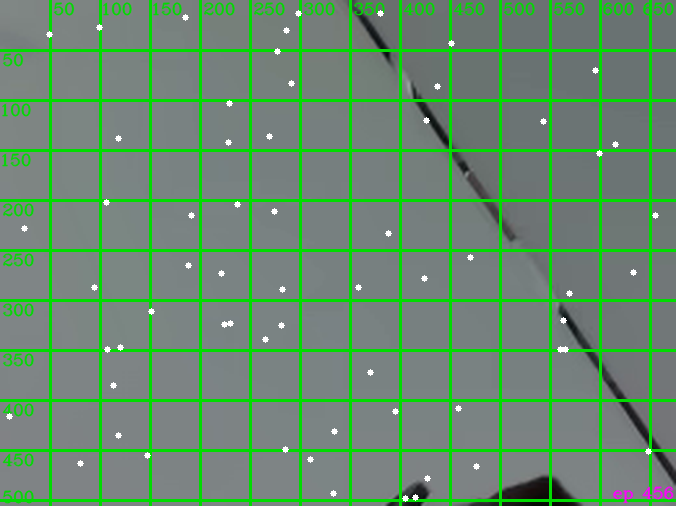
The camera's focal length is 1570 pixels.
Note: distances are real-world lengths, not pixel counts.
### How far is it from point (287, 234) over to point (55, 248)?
121 millimetres.

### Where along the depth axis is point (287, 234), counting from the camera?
835 millimetres.

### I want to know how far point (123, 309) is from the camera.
809 millimetres.

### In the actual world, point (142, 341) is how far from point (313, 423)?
102 millimetres.

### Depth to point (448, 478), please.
857 millimetres.

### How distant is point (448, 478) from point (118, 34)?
296 millimetres.

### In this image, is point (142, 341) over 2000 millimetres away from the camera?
No.

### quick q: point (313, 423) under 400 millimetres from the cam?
No.

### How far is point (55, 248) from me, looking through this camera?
801 millimetres.

